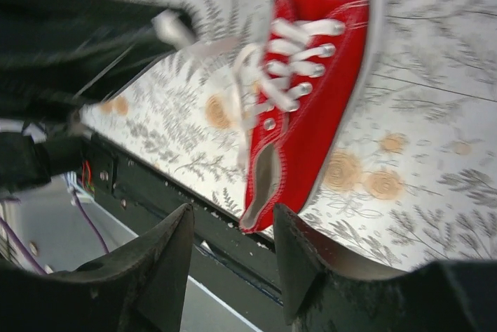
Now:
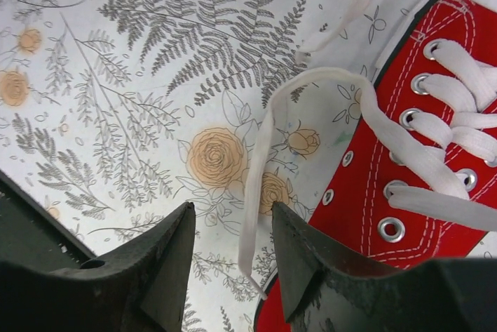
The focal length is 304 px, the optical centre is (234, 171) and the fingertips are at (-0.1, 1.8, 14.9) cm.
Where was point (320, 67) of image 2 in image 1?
[249, 43]
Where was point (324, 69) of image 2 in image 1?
[251, 45]
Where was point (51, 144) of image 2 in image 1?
[145, 129]
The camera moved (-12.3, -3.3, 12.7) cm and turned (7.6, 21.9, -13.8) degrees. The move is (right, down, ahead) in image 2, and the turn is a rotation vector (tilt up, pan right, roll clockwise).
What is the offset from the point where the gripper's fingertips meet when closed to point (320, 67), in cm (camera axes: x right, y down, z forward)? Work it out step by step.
Same point in image 1: (249, 43)
Lens distortion: small
With the camera's turn undone = (249, 43) rotated by (-7.6, -21.9, 13.8) degrees = (158, 78)
Shift in x = 158 - 320 = -162 px
Pixels from centre = 158 - 234 = -76 px
Depth = (focal length * move right - pixels from centre * move ahead) / shift = (304 * (-12.3) - (-76) * 12.7) / (-162) = (-3739.2 - (-965.2)) / (-162) = -2774 / (-162) = 17.1 cm
Right of the camera = (x - centre x) * depth / focal length = (320 - 234) * 17.1 / 304 = 4.8 cm
Down from the camera = (y - centre y) * depth / focal length = (67 - 171) * 17.1 / 304 = -5.9 cm
Offset = (right, down, depth) - fingertips = (4.8, -5.9, 17.1) - (-0.1, 1.8, 14.9) = (4.9, -7.7, 2.2) cm
Between the fingers? no
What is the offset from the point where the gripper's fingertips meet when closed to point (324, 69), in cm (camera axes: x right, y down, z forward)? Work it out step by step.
Same point in image 1: (251, 45)
Lens distortion: small
With the camera's turn undone = (251, 45) rotated by (-7.6, -21.9, 13.8) degrees = (160, 80)
Shift in x = 160 - 324 = -164 px
Pixels from centre = 160 - 234 = -74 px
Depth = (focal length * move right - pixels from centre * move ahead) / shift = (304 * (-12.3) - (-74) * 12.7) / (-164) = (-3739.2 - (-939.8)) / (-164) = -2799.4 / (-164) = 17.1 cm
Right of the camera = (x - centre x) * depth / focal length = (324 - 234) * 17.1 / 304 = 5.1 cm
Down from the camera = (y - centre y) * depth / focal length = (69 - 171) * 17.1 / 304 = -5.7 cm
Offset = (right, down, depth) - fingertips = (5.1, -5.7, 17.1) - (-0.1, 1.8, 14.9) = (5.2, -7.5, 2.2) cm
Between the fingers? no
